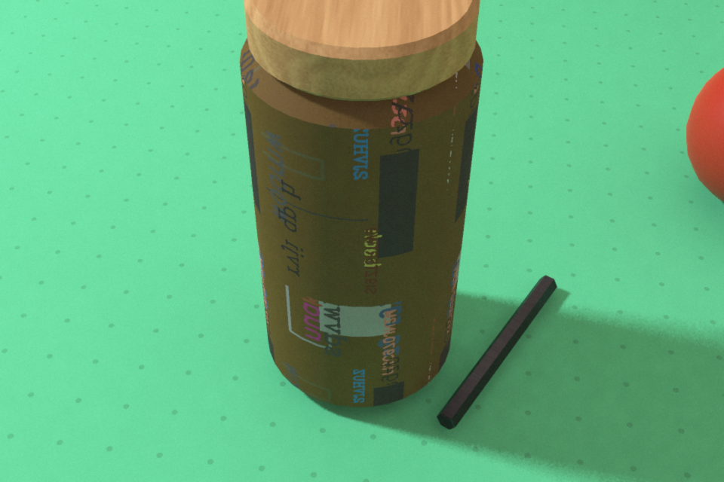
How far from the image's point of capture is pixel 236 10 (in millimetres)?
494

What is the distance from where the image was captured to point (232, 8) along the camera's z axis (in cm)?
49.5

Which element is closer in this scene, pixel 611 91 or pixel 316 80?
pixel 316 80

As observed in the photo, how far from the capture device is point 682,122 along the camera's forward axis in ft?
1.392

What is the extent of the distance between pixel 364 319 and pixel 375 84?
0.269ft

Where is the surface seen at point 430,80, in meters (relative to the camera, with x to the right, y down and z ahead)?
(0.017, -0.039, 0.220)

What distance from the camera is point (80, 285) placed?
34.7 centimetres

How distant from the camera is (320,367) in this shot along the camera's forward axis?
290 mm

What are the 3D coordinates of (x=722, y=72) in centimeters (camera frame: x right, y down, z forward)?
(14.3, -6.7, 36.1)

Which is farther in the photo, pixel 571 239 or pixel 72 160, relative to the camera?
pixel 72 160

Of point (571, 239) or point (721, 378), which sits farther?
point (571, 239)

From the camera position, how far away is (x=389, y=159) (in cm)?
22.8

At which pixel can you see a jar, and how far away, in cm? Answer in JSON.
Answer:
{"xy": [360, 185], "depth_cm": 23.3}

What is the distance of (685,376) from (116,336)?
0.203 metres

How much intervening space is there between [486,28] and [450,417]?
0.254 m

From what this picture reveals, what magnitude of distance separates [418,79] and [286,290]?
0.282ft

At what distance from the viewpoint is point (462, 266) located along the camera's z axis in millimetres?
356

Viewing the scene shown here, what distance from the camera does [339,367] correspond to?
287 millimetres
